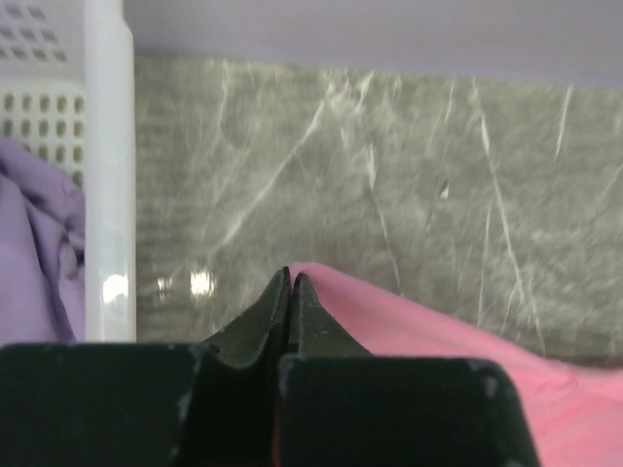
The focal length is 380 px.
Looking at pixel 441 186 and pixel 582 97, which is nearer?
pixel 441 186

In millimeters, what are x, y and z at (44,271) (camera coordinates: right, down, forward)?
(-125, 17, 177)

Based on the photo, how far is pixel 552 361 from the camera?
288 millimetres

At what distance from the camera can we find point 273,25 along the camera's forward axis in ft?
0.789

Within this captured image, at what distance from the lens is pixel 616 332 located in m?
0.304

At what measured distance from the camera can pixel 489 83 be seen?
0.303 metres

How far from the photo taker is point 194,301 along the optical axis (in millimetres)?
243

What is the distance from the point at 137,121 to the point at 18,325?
141 mm

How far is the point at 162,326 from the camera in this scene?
238 mm

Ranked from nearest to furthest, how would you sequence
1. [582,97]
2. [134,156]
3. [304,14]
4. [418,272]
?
1. [134,156]
2. [304,14]
3. [418,272]
4. [582,97]

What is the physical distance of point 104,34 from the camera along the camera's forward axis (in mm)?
147

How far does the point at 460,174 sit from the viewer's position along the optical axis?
0.290 metres

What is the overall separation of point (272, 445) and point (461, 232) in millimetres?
250

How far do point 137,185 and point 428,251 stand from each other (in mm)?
205

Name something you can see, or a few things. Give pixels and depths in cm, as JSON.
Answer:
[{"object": "lavender t-shirt", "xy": [34, 243], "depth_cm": 18.1}]

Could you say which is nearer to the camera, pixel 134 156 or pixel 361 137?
pixel 134 156

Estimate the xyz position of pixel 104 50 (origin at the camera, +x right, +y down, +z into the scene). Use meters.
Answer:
(-0.080, -0.073, 0.147)

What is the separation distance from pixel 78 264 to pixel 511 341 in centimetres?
29.0
